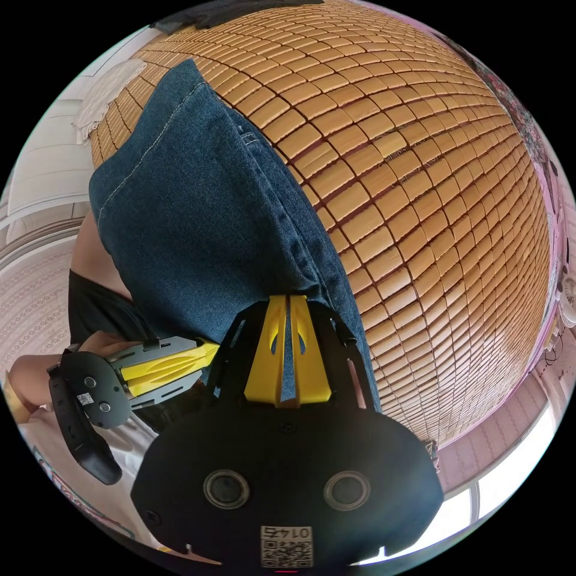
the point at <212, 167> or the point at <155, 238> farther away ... The point at <155, 238>
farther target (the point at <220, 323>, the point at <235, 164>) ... The point at <220, 323>
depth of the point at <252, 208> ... 11.8 centimetres
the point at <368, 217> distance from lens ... 13.4 centimetres
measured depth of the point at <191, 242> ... 12.9 centimetres
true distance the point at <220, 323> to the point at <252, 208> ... 11.3 centimetres
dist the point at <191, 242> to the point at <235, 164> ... 7.5 centimetres
